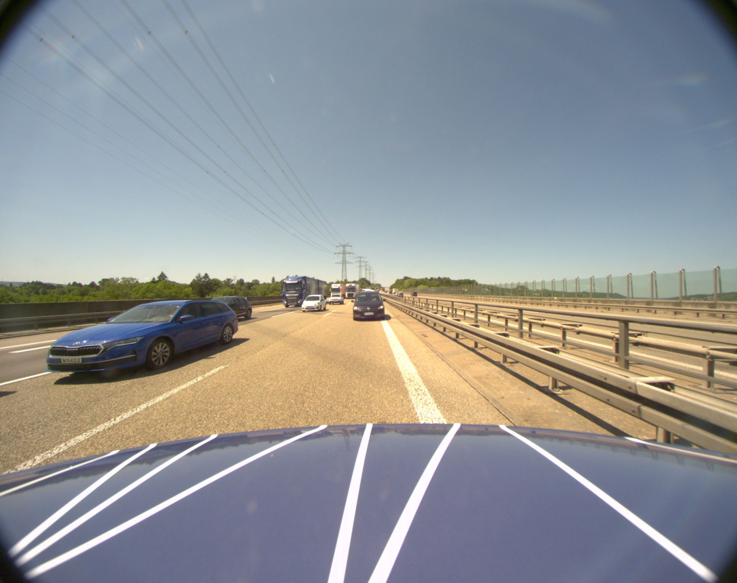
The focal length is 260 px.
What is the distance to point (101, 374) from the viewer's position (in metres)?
4.70

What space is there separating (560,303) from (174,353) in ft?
121

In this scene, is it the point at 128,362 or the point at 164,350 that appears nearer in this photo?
the point at 128,362

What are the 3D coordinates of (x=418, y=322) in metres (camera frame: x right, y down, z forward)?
(2.39, 1.40, 12.85)

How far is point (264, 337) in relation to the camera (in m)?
10.2

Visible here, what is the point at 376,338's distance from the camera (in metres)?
9.23

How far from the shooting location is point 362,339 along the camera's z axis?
30.2 feet

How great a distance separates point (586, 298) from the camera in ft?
94.8

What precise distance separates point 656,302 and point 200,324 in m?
32.1

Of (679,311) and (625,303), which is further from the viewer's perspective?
(625,303)

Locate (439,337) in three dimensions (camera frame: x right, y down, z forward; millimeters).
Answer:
(2358, 1439, 8759)

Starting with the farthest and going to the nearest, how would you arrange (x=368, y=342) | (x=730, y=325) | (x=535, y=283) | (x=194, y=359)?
1. (x=535, y=283)
2. (x=730, y=325)
3. (x=368, y=342)
4. (x=194, y=359)

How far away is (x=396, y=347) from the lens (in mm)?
7705

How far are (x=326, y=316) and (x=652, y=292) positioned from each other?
27536 millimetres

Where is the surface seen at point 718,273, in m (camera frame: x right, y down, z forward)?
(24.00, -1.46, 17.85)

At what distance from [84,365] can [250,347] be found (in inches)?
156

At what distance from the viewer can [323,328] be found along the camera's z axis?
12438 millimetres

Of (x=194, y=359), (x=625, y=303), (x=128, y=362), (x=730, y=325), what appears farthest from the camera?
(x=625, y=303)

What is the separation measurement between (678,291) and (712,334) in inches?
521

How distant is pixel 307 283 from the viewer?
33.9m

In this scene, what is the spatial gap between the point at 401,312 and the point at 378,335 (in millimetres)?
9682

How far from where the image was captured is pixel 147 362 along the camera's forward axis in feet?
17.2

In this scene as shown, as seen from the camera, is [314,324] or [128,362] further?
[314,324]
